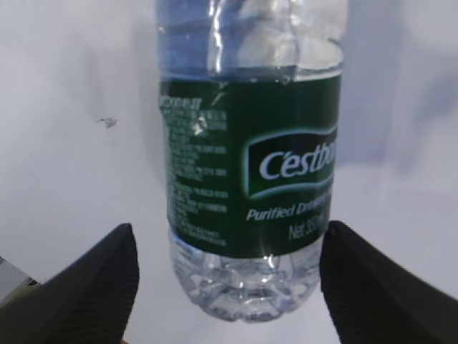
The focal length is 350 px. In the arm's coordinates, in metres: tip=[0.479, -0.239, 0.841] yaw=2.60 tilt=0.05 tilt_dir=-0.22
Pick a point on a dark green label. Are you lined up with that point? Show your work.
Dark green label: pixel (250, 146)
Spot straight below the gripper: (226, 232)
Error right in the picture ~ 0.007 m
Error up in the picture ~ 0.036 m
Picture right, in the arm's axes = (cos(yaw), sin(yaw)) = (cos(2.60), sin(2.60)) = (-0.857, 0.516)
Picture up, in the arm's axes = (-sin(yaw), cos(yaw)) = (-0.516, -0.857)
Move = error right * picture right + error up * picture up = 0.007 * (-0.857, 0.516) + 0.036 * (-0.516, -0.857) = (-0.025, -0.027) m
Target = tip + move = (0.479, -0.239) + (-0.025, -0.027) = (0.454, -0.266) m
Distance to move = sqrt((-0.025)**2 + (-0.027)**2) = 0.037 m
Lined up (within 0.02 m)? 0.037 >= 0.02, so no
